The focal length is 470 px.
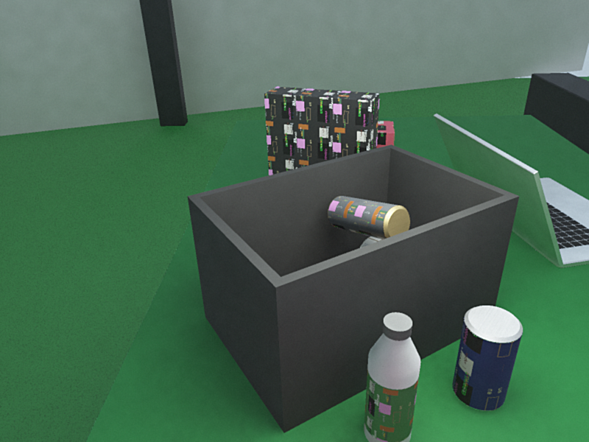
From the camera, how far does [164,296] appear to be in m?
0.83

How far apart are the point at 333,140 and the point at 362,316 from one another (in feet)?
1.41

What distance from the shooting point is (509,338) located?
0.55 m

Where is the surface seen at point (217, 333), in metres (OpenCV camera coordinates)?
(-0.120, 0.175, 0.738)

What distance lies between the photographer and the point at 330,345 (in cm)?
56.1

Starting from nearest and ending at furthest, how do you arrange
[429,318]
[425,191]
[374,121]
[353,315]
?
[353,315] < [429,318] < [425,191] < [374,121]

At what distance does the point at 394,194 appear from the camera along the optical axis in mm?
851

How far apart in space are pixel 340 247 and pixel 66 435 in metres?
1.01

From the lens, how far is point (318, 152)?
93.0cm

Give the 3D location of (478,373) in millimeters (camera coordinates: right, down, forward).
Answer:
(223, 184, 574)

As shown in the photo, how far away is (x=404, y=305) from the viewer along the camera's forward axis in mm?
607

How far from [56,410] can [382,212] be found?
123.4cm

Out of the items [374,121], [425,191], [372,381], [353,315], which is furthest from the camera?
[374,121]

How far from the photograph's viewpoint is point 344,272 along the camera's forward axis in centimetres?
52.2

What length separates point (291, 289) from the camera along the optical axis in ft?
1.61

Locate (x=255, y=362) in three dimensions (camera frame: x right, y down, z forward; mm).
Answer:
(-51, 182, 608)

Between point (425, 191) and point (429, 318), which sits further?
point (425, 191)

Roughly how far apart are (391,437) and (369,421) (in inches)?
1.14

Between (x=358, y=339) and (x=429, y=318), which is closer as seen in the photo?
(x=358, y=339)

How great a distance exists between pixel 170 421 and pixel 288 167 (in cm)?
53.8

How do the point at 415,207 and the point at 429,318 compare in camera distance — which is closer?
the point at 429,318

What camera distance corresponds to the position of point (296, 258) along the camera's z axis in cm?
81.6

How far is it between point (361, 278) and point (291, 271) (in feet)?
0.96
